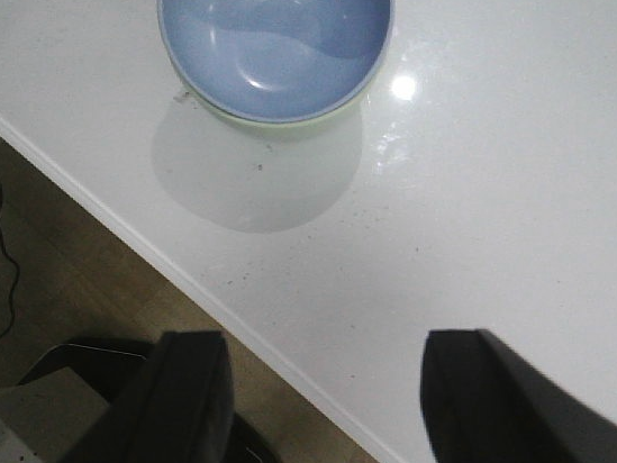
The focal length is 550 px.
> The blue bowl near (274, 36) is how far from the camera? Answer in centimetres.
39.4
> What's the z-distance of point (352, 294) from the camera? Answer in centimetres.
34.5
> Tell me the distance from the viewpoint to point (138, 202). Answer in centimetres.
36.2
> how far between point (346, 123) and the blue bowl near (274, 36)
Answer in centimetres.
8.3
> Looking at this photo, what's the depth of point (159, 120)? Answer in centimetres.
38.0
